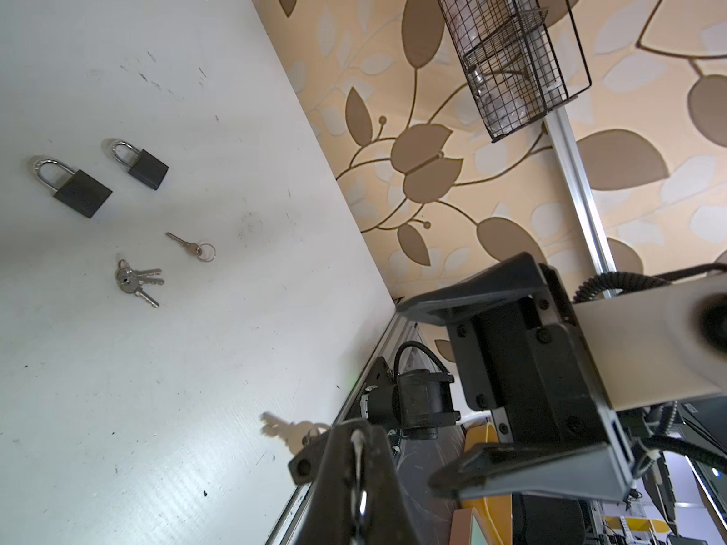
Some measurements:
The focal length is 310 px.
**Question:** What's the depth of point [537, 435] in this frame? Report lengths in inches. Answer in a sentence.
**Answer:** Point [537, 435] is at a depth of 6.6 in.

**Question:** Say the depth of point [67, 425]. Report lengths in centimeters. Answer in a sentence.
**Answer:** The camera is separated from point [67, 425] by 22.5 cm.

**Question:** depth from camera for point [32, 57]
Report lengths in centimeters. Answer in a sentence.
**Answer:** In camera coordinates, point [32, 57] has a depth of 27.4 cm.

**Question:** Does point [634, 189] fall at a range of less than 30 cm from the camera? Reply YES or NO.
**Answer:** NO

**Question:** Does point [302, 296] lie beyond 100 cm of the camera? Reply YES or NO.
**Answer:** NO

